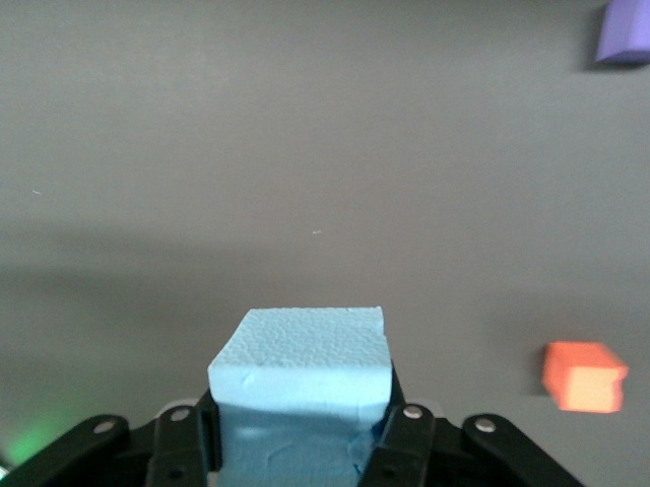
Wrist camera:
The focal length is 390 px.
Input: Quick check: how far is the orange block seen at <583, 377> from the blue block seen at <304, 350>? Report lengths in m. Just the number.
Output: 0.475
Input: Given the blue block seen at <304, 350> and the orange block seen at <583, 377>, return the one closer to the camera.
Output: blue block
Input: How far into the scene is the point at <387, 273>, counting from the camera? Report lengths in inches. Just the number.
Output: 21.0
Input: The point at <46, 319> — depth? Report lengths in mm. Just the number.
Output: 627
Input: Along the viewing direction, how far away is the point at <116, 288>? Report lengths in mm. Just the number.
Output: 596
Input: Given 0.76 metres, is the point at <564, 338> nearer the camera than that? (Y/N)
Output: Y.
